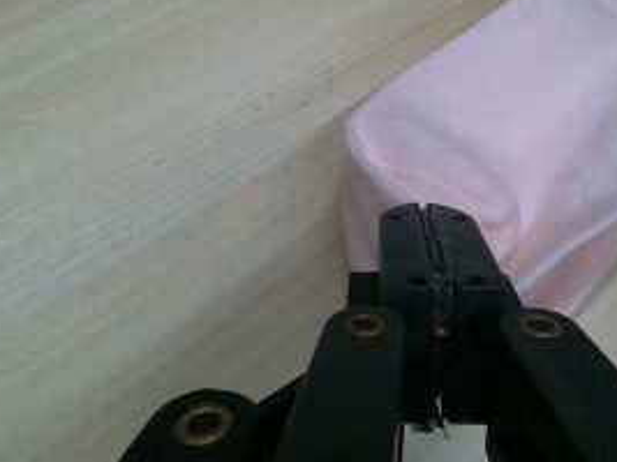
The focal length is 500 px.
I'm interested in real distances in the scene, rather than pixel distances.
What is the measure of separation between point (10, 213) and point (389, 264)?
0.327 ft

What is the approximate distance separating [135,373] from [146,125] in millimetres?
65

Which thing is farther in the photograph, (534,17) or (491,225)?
(534,17)

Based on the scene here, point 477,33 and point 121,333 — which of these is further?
point 477,33

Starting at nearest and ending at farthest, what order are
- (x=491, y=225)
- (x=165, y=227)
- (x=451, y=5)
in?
(x=491, y=225)
(x=165, y=227)
(x=451, y=5)

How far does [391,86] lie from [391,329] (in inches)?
3.16

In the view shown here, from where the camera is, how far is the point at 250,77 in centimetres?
15.4

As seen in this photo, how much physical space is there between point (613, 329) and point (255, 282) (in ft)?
0.353

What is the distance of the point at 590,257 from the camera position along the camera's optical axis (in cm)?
13.6

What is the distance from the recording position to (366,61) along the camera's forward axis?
0.161m

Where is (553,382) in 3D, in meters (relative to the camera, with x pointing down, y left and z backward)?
(0.018, -0.029, -0.057)

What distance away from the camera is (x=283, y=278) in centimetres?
13.5

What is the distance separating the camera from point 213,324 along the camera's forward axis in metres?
0.130

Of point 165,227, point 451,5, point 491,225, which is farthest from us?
point 451,5

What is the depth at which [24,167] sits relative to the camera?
0.137 metres

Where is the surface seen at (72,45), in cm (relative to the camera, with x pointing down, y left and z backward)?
(-5.2, 6.5, -15.0)

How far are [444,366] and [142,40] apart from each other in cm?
12.8

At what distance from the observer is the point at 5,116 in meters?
0.140

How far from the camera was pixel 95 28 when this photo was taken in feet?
0.499

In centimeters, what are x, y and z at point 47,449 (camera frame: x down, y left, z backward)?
(4.7, 5.6, -11.7)

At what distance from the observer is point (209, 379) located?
4.93 inches

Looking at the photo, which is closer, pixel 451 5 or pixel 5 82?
pixel 5 82

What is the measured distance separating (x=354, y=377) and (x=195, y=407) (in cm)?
1.9
